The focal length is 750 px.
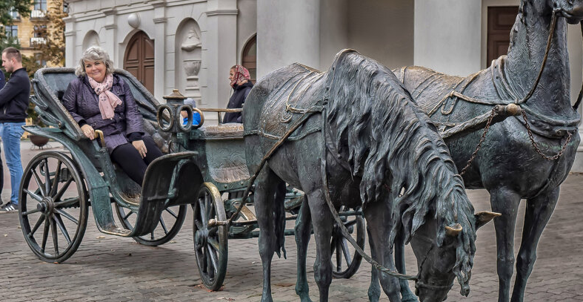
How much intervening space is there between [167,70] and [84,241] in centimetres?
1315

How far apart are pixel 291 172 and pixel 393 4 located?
14.9 metres

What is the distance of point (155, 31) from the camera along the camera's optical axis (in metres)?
20.9

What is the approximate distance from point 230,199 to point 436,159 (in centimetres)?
316

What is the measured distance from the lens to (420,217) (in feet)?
10.6

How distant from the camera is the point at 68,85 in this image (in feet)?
22.3

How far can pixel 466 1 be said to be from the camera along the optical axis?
13756 mm

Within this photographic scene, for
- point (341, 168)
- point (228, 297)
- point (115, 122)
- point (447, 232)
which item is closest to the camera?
point (447, 232)

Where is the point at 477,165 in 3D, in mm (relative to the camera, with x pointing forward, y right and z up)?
(4248, 1061, -84)

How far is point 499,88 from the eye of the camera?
431 centimetres

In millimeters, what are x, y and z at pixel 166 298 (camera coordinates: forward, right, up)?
(5501, -912, -1075)

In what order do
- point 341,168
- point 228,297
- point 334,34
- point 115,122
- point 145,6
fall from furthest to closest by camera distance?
point 145,6
point 334,34
point 115,122
point 228,297
point 341,168

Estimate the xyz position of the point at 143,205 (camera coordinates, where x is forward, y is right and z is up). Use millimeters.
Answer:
(6107, -1202, -444)

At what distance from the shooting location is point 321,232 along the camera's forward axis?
404 cm

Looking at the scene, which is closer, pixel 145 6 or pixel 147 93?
pixel 147 93

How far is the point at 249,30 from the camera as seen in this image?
19.1 meters

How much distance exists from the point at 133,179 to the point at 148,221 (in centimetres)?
56

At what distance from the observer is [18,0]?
127 ft

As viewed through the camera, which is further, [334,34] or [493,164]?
[334,34]

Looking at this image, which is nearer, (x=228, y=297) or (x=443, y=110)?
(x=443, y=110)

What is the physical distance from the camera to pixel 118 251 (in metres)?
7.39

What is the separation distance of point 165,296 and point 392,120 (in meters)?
2.77

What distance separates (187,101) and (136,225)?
8.17ft
